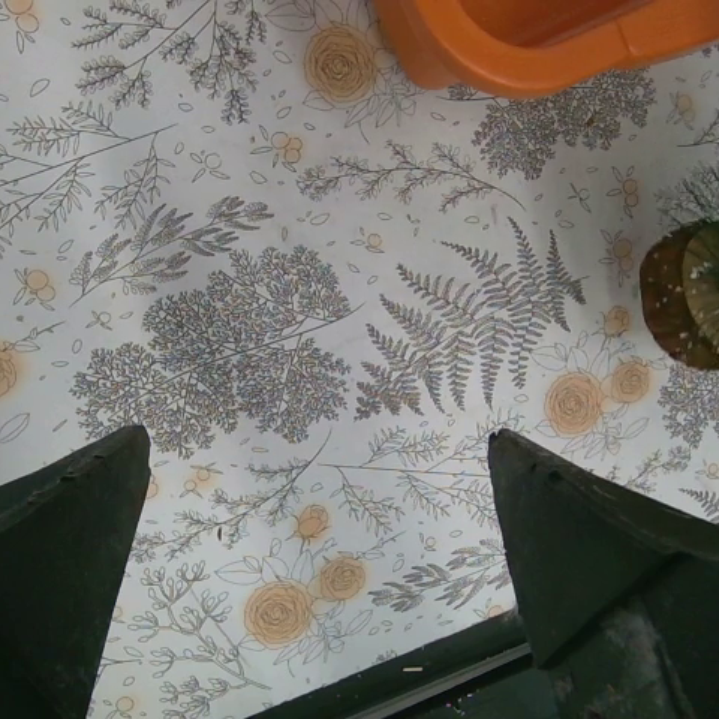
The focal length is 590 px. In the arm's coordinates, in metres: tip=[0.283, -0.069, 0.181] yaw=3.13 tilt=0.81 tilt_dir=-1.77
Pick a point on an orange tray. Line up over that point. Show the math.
Orange tray: at (511, 48)
Spot straight below the gripper: (255, 377)
Error right in the image ≈ 0.082 m
Error up in the image ≈ 0.132 m
Image right, in the arm's axes = (cos(yaw), sin(yaw)) = (cos(3.13), sin(3.13)) = (-1.000, 0.012)
Image up, in the arm's axes = (-sin(yaw), cos(yaw)) = (-0.012, -1.000)
Move = error right × image right + error up × image up = 0.082 × (-1.000, 0.012) + 0.132 × (-0.012, -1.000) = (-0.084, -0.131) m
New position = tip + move = (0.283, -0.069) + (-0.084, -0.131) = (0.199, -0.200) m
Length of the move = √((-0.084)² + (-0.131)²) = 0.156 m
Already lined up (within 0.02 m)? 0.156 ≥ 0.02, so no
